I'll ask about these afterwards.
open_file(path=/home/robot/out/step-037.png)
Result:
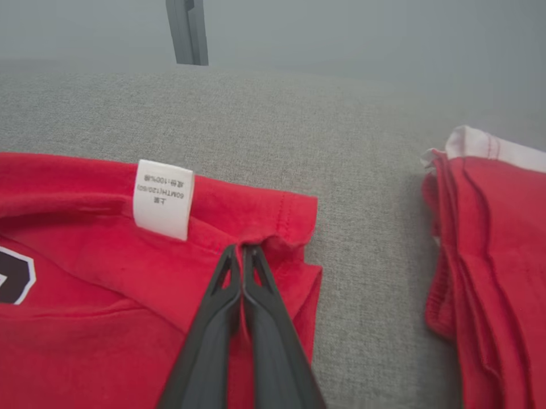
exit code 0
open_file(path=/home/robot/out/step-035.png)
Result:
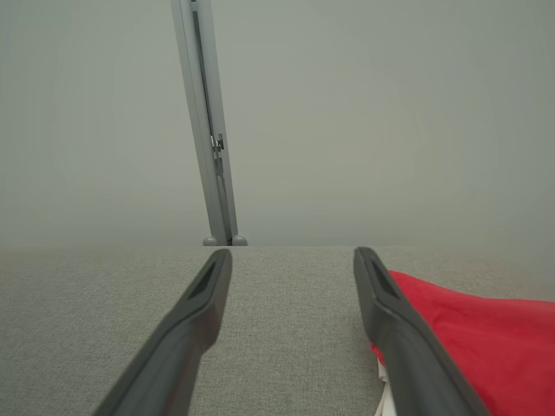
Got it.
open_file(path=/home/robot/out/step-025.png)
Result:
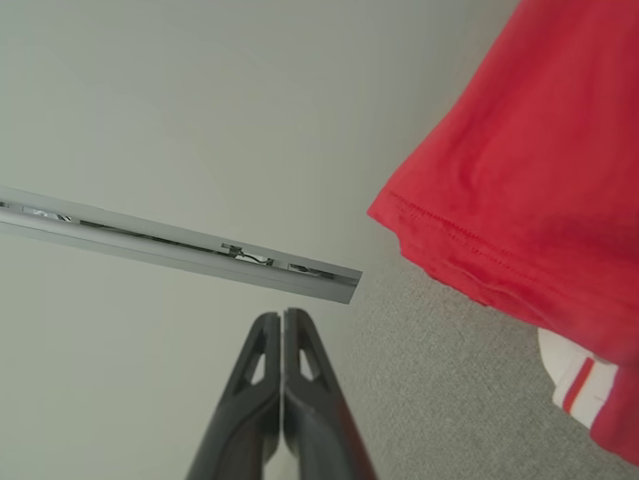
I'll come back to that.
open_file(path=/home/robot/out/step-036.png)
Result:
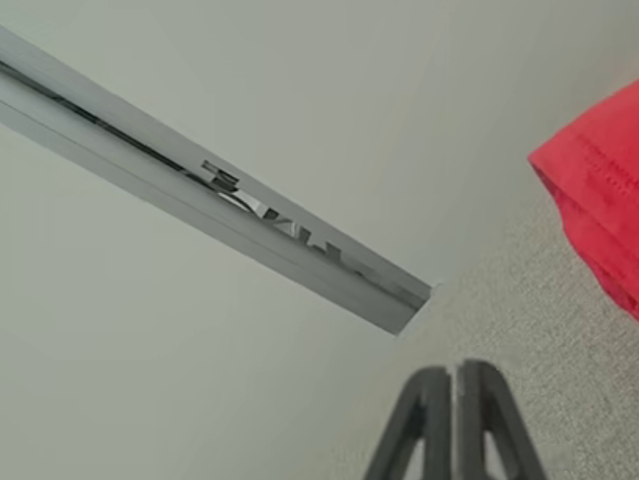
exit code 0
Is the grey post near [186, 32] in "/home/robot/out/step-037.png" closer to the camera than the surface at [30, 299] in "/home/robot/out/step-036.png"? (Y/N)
Y
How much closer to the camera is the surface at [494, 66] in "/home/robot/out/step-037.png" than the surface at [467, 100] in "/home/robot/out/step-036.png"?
0.181 m
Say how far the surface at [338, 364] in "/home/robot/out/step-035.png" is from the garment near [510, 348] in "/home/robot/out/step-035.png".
0.140 m
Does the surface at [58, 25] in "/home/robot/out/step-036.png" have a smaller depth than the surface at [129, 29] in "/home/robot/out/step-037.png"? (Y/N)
N
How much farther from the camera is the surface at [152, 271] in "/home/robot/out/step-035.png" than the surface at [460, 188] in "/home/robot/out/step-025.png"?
0.208 m
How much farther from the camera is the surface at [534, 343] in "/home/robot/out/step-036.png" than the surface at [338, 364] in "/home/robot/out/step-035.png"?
0.059 m
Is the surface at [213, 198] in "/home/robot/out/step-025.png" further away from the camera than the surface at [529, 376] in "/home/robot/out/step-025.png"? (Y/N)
Y
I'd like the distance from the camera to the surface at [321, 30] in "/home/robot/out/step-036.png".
0.703 m
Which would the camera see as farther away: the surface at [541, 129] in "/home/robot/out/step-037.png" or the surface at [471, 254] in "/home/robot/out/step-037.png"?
The surface at [541, 129] in "/home/robot/out/step-037.png"
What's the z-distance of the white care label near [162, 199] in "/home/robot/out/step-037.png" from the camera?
0.113 m
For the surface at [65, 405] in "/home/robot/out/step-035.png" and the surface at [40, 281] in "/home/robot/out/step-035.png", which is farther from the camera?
The surface at [40, 281] in "/home/robot/out/step-035.png"
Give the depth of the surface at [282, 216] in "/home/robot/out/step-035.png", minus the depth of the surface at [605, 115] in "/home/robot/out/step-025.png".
0.628 m
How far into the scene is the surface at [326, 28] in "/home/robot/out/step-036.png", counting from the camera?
0.702 m
